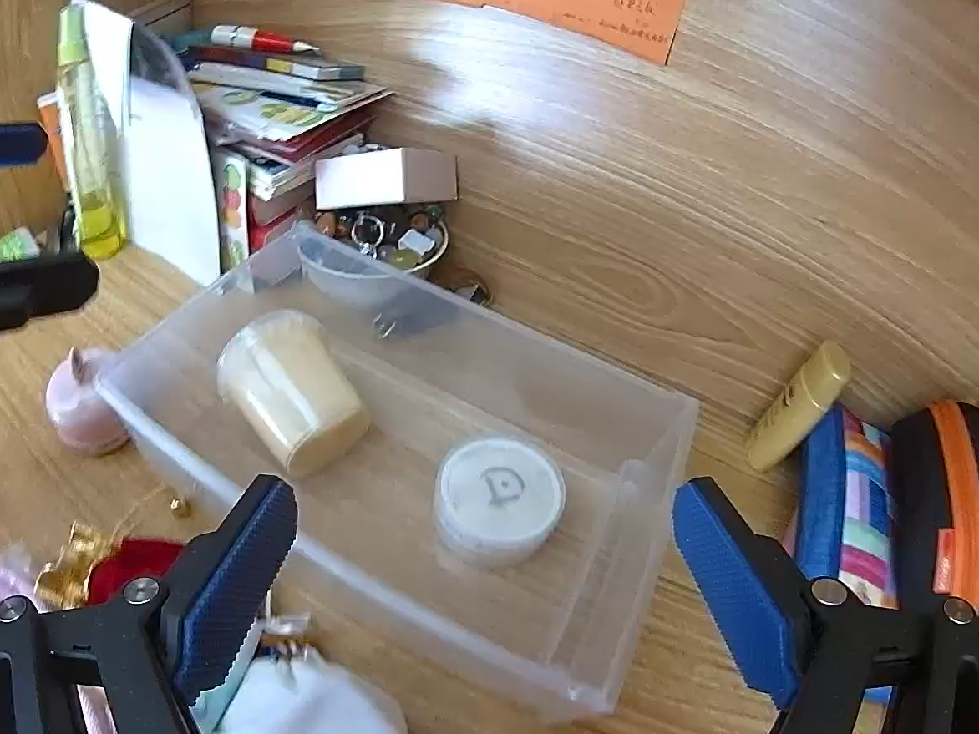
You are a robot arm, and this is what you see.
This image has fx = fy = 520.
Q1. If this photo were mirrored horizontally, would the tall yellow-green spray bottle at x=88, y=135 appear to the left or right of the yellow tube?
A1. right

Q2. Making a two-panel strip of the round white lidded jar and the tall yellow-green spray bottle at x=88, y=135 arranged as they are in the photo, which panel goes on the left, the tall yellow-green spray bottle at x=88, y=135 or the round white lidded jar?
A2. the tall yellow-green spray bottle

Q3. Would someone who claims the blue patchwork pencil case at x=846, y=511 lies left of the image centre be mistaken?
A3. yes

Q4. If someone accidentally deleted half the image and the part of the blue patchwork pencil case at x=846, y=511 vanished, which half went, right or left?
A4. right

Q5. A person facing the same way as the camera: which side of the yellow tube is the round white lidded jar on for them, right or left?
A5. left

